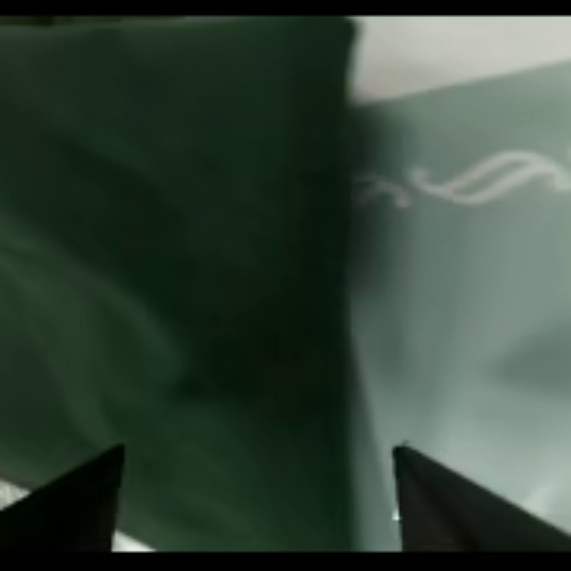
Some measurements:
<question>Who's farther from the camera here, the spot at pixel column 467, row 173 or the spot at pixel column 438, row 425? Answer in JSON.</question>
<answer>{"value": "spot at pixel column 438, row 425"}</answer>
<question>I want to know how far the spot at pixel column 390, row 189 is from the camera. Use centimetres. Answer in JSON.</question>
<answer>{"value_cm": 17.1}</answer>
<question>The spot at pixel column 467, row 173 to the spot at pixel column 390, row 119, how far in centimetres? Answer in JSON.</question>
<answer>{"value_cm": 2.1}</answer>
<question>What's the range from the camera to the spot at pixel column 390, row 119 in centimetres? Answer in JSON.</question>
<answer>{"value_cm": 16.5}</answer>
<question>Say the depth of the spot at pixel column 119, row 464. Use centimetres. Answer in JSON.</question>
<answer>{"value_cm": 18.4}</answer>
<question>Compute the depth of the spot at pixel column 365, row 59 in camera coordinates. Use centimetres. Answer in JSON.</question>
<answer>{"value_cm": 16.4}</answer>
<question>Range to the spot at pixel column 397, row 266 in centimetres? Answer in JSON.</question>
<answer>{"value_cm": 17.7}</answer>
<question>How much is the distance from the spot at pixel column 397, row 266 to the spot at pixel column 390, row 189 in centimetres? Answer in JSON.</question>
<answer>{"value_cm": 1.9}</answer>
